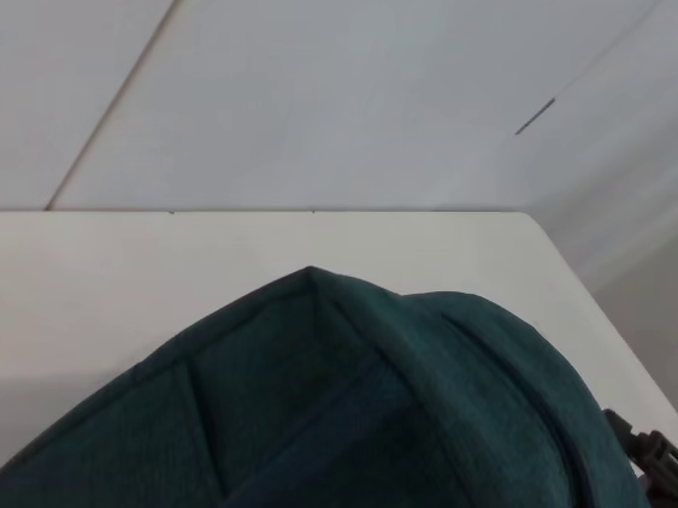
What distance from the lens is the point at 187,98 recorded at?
1.214 feet

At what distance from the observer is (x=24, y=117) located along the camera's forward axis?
32.7cm

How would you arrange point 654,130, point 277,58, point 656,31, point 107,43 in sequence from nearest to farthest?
point 107,43
point 277,58
point 656,31
point 654,130

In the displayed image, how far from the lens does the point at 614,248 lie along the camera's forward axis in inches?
53.17

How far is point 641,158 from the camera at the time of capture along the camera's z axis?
89.6 centimetres

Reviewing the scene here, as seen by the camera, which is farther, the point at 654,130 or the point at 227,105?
the point at 654,130

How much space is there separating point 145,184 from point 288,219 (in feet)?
0.450

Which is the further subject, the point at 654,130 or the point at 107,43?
the point at 654,130

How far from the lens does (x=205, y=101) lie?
0.380m

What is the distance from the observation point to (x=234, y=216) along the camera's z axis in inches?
19.54

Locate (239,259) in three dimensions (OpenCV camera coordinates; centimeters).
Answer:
(-6.5, 0.4, 47.3)

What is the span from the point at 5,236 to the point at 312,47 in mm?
182

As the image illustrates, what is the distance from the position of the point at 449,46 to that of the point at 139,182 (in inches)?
8.02

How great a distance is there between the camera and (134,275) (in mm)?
407

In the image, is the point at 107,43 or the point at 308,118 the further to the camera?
the point at 308,118

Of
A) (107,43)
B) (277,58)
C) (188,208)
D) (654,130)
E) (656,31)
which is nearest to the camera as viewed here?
(107,43)

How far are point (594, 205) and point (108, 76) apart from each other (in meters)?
0.797

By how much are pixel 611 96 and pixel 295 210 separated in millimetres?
320

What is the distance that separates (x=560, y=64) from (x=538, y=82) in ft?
0.065

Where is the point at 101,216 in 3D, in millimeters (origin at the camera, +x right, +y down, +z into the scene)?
(-134, -22, 417)

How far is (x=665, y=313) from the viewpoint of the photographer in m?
1.643

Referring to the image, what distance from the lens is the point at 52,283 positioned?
0.368 m

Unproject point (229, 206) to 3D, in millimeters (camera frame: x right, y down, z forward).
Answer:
(-73, -32, 489)
